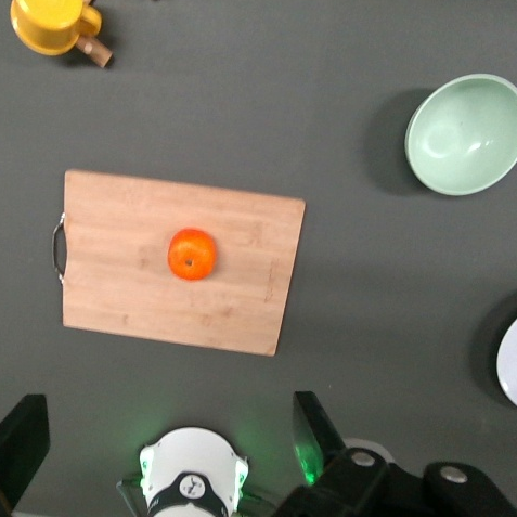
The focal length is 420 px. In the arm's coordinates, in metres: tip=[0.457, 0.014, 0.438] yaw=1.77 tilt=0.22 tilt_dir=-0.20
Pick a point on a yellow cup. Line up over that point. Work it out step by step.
Yellow cup: at (49, 24)
Spot straight below the gripper: (217, 216)
Gap right in the picture ≈ -0.169 m
Gap up in the picture ≈ 0.220 m
Picture right, in the arm's axes = (cos(yaw), sin(yaw)) = (cos(1.77), sin(1.77)) = (-0.198, 0.980)
Picture up, in the arm's axes = (-sin(yaw), cos(yaw)) = (-0.980, -0.198)
Move = gap right × picture right + gap up × picture up = -0.169 × (-0.198, 0.980) + 0.220 × (-0.980, -0.198) = (-0.182, -0.209) m
New position = tip + move = (0.457, 0.014) + (-0.182, -0.209) = (0.275, -0.195) m
Length of the move = √((-0.182)² + (-0.209)²) = 0.277 m
Already lined up (within 0.02 m)? 0.277 ≥ 0.02, so no
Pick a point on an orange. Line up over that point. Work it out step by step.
Orange: at (191, 248)
Spot straight below the gripper: (217, 216)
Gap right in the picture ≈ -0.031 m
Gap up in the picture ≈ -0.032 m
Picture right, in the arm's axes = (cos(yaw), sin(yaw)) = (cos(1.77), sin(1.77)) = (-0.198, 0.980)
Picture up, in the arm's axes = (-sin(yaw), cos(yaw)) = (-0.980, -0.198)
Move = gap right × picture right + gap up × picture up = -0.031 × (-0.198, 0.980) + (-0.032) × (-0.980, -0.198) = (0.037, -0.024) m
New position = tip + move = (0.457, 0.014) + (0.037, -0.024) = (0.494, -0.010) m
Length of the move = √(0.037² + (-0.024)²) = 0.044 m
Already lined up (within 0.02 m)? 0.044 ≥ 0.02, so no
